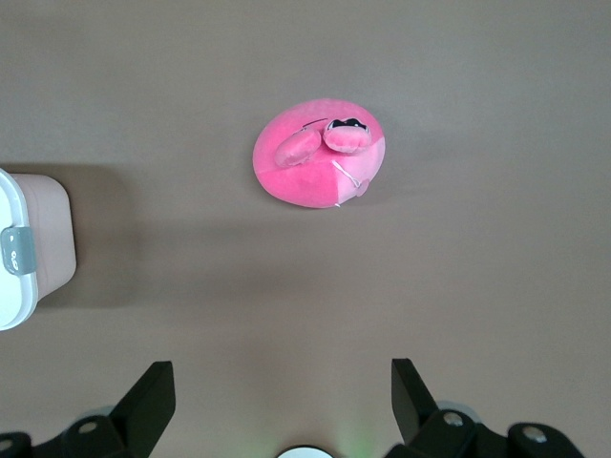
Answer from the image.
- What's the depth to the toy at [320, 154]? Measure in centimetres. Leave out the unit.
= 44.8
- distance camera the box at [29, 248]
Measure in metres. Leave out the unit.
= 0.485
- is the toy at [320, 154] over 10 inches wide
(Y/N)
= N
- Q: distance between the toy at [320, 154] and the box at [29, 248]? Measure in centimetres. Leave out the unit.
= 40.3
